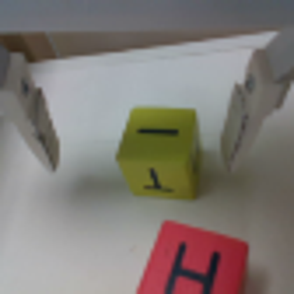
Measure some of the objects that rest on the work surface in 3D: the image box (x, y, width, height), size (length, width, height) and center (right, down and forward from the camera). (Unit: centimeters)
yellow letter block: [116, 108, 84, 92], [3.4, 3.2, 3.9], [0.9, 0.5, 19.0] cm

